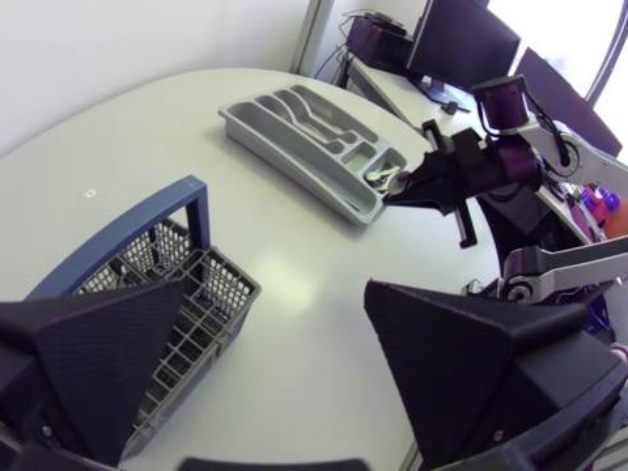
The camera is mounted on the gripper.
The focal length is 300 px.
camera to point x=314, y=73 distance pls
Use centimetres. Approximately 133.0 cm
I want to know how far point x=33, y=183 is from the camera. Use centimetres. Approximately 33.8 cm
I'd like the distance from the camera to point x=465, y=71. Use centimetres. Approximately 111.0 cm
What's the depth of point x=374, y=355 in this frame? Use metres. Approximately 0.383 m
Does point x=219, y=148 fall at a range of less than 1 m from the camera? Yes
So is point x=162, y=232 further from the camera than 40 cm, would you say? No
